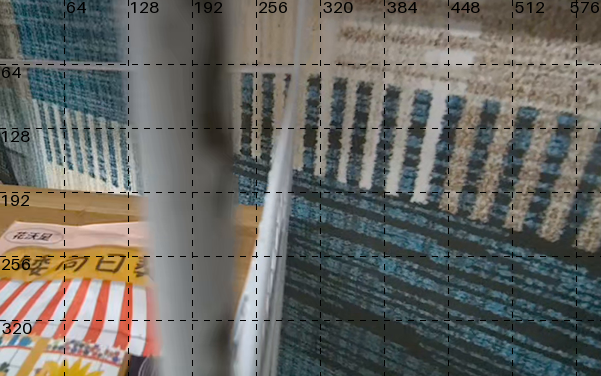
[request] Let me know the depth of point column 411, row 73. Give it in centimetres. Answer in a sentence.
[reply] Point column 411, row 73 appears at a camera distance of 24.7 centimetres.
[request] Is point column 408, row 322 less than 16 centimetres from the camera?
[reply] Nope.
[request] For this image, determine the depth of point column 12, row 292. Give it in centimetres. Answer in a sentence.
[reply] The distance from the camera to point column 12, row 292 comes out to 16.8 centimetres.
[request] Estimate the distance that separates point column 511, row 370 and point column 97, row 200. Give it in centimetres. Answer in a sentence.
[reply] The distance from point column 511, row 370 to point column 97, row 200 is 25.5 centimetres.
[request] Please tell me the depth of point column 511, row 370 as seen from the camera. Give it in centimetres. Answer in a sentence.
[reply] Judging by eye, point column 511, row 370 is 29.5 centimetres from the camera.
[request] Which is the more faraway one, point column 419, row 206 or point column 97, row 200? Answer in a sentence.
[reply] Between point column 419, row 206 and point column 97, row 200, the one lying at greater depth is point column 419, row 206.
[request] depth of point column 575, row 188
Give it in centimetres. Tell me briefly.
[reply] Point column 575, row 188 is at a depth of 24.2 centimetres.
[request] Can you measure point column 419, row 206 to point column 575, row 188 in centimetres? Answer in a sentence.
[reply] Taking depth into account, point column 419, row 206 and point column 575, row 188 are 7.0 centimetres apart.
